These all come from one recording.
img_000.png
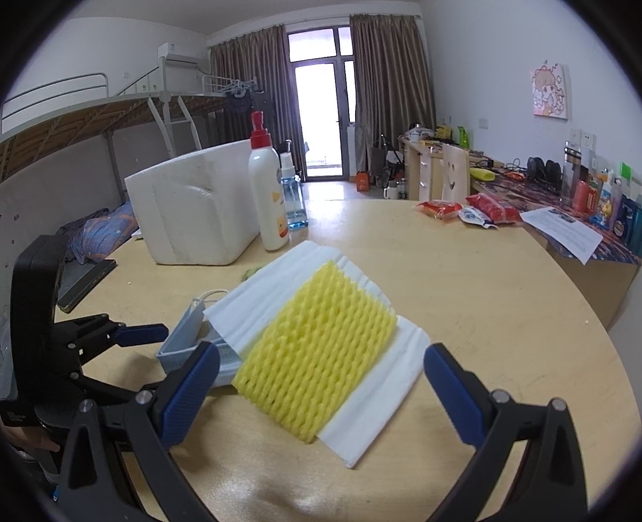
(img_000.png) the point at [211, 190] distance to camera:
273 millimetres
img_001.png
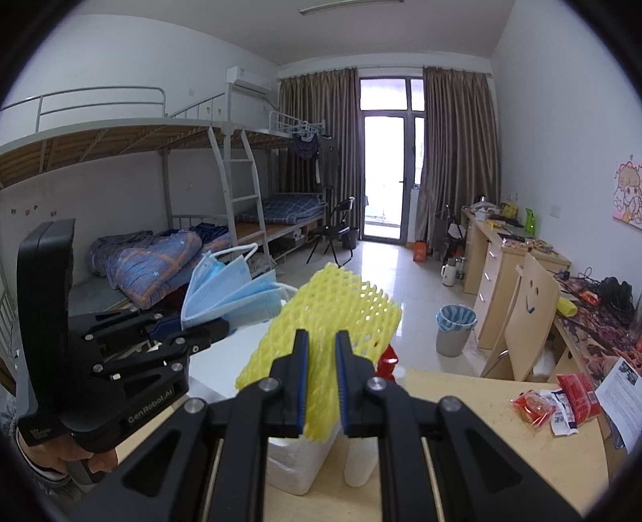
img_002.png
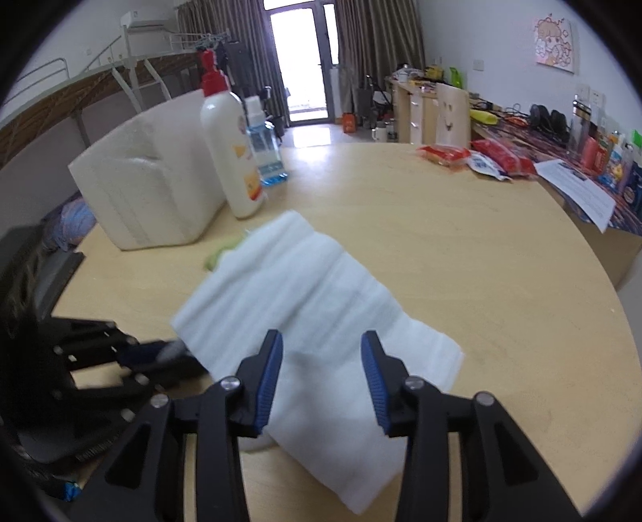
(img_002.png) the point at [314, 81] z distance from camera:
2733 millimetres
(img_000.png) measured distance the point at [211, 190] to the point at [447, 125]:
3010 millimetres
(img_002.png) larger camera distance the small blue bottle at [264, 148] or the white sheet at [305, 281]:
The small blue bottle
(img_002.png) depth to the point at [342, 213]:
256 millimetres
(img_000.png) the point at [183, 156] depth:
252 millimetres
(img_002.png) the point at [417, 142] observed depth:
1438 millimetres
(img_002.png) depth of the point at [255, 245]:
150 millimetres
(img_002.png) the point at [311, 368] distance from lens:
137 millimetres
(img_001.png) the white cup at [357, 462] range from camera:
191 millimetres
